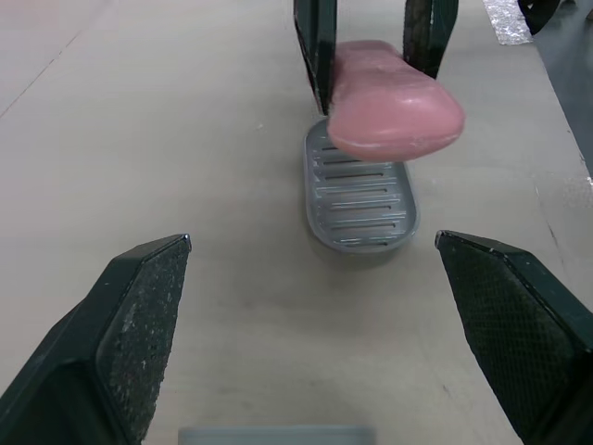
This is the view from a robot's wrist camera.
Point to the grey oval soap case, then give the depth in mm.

column 361, row 200, 192 millimeters

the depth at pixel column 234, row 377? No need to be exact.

Approximately 140 millimeters.

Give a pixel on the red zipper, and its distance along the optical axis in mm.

Can't see any red zipper.

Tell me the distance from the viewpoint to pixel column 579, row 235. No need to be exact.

Approximately 172 millimeters.

